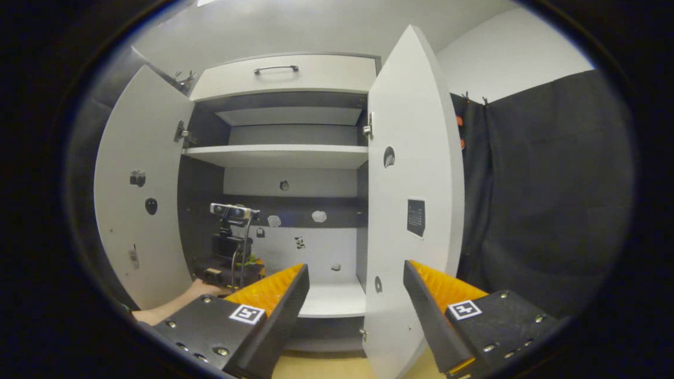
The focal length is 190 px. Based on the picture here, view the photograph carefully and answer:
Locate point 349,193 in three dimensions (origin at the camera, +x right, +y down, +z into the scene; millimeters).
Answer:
(46, 19, 686)

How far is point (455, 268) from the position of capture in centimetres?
12.5

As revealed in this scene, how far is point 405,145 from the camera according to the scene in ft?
0.710

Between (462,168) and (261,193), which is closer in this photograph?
(462,168)

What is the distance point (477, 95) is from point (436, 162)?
1.470 m

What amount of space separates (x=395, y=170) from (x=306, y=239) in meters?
0.524

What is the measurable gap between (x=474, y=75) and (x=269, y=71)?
1571 millimetres

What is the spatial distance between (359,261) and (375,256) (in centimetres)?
31.1

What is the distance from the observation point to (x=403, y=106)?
0.216 metres

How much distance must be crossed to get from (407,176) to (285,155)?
321mm

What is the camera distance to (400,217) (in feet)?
0.756

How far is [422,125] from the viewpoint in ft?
0.567

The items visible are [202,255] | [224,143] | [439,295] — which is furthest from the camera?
[224,143]

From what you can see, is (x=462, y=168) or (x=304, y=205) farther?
(x=304, y=205)

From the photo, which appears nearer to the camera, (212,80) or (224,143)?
(212,80)

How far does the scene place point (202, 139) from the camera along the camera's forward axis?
1.458 ft

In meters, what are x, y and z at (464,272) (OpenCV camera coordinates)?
(0.691, 0.533, 0.773)

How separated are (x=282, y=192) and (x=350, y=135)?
348 mm

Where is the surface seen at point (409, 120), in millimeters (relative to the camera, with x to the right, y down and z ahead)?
(86, -95, 202)

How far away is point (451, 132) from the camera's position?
13.2cm

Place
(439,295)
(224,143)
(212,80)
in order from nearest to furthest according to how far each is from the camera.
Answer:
(439,295) < (212,80) < (224,143)

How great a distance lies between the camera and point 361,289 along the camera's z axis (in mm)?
559

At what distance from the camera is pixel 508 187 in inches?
27.38
